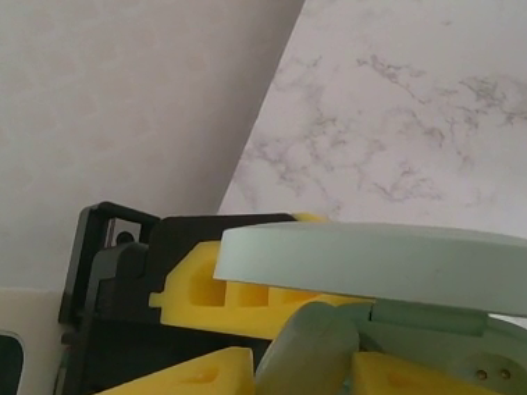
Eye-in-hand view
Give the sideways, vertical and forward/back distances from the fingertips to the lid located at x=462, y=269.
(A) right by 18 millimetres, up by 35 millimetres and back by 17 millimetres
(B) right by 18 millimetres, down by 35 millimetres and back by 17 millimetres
(A)
